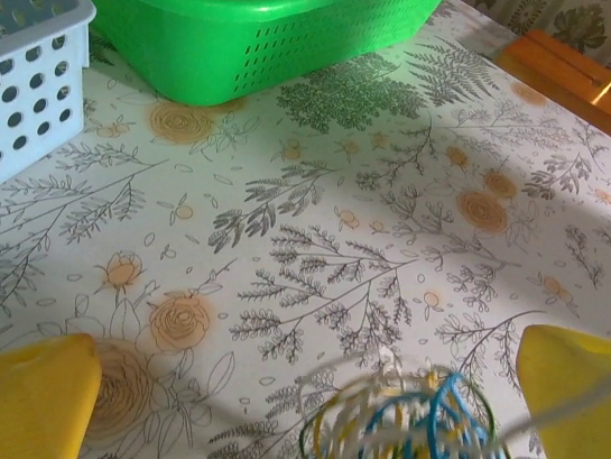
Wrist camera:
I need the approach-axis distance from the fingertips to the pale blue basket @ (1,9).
0.189 meters
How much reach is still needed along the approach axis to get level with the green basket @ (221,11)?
0.163 meters
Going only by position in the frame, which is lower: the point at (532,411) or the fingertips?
The point at (532,411)
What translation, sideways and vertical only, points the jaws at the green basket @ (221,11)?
Left 0.041 meters / up 0.058 meters
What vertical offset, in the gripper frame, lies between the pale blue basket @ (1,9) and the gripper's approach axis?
Up 0.059 meters
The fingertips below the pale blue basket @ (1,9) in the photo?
Yes
